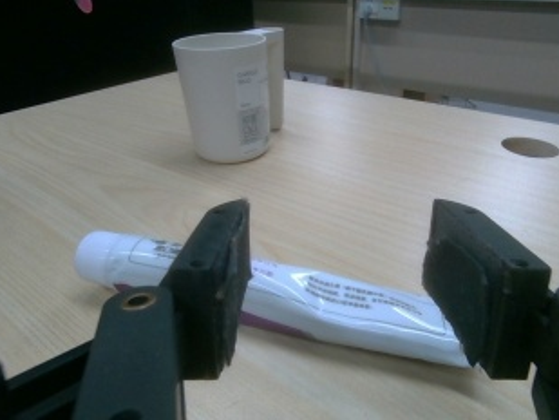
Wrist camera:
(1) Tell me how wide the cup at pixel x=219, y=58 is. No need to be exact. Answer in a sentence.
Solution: From the image, the width of the cup at pixel x=219, y=58 is estimated at 0.07 m.
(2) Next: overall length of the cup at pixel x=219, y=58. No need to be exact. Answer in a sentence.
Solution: The longest visible dimension of the cup at pixel x=219, y=58 is 0.12 m.
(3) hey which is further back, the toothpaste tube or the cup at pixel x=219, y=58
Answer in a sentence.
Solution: Between the cup at pixel x=219, y=58 and the toothpaste tube, the one that lies farther from the camera is the cup.
